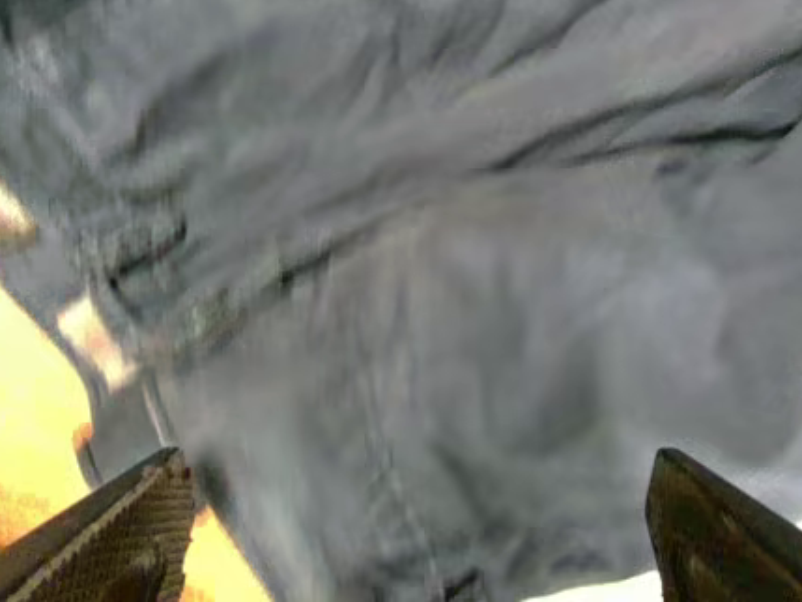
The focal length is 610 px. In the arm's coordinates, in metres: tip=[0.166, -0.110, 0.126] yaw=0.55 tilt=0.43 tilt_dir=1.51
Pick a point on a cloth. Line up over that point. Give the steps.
Cloth: pixel (513, 206)
Spot straight below the gripper: (327, 317)
Offset right in the image ≈ 0.073 m
Offset up in the image ≈ 0.043 m
Image right, in the arm's axes = (cos(yaw), sin(yaw)) = (cos(0.55), sin(0.55)) = (0.853, 0.523)
Image up, in the arm's axes = (-sin(yaw), cos(yaw)) = (-0.523, 0.853)
Move = offset right × image right + offset up × image up = 0.073 × (0.853, 0.523) + 0.043 × (-0.523, 0.853) = (0.040, 0.075) m
Goal = tip + move = (0.166, -0.110) + (0.040, 0.075) = (0.206, -0.035) m
Distance to move = √(0.040² + 0.075²) = 0.085 m
Already lined up (within 0.02 m)? 0.085 ≥ 0.02, so no
